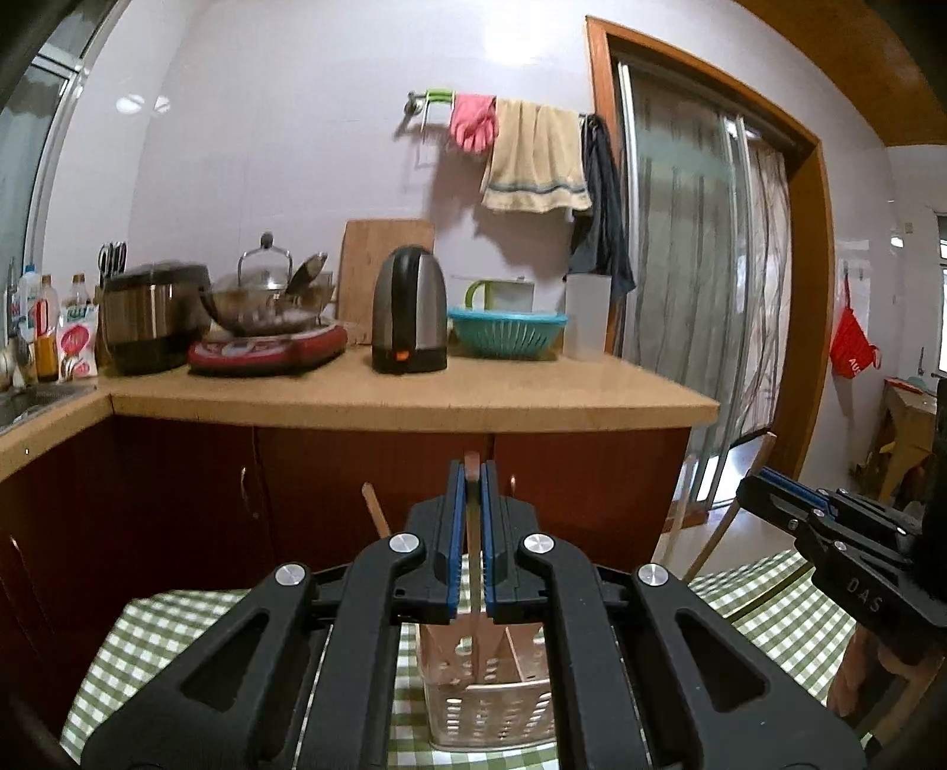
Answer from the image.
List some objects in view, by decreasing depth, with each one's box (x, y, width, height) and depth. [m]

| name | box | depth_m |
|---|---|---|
| wooden cutting board | [338, 219, 96, 125] | 0.937 |
| yellow towel | [481, 98, 110, 115] | 0.875 |
| clear plastic container | [563, 274, 48, 86] | 0.840 |
| pink rubber glove | [449, 94, 48, 59] | 0.801 |
| teal plastic basket | [448, 308, 120, 50] | 0.799 |
| black electric kettle | [372, 245, 75, 129] | 0.629 |
| red induction cooker | [188, 324, 159, 53] | 0.561 |

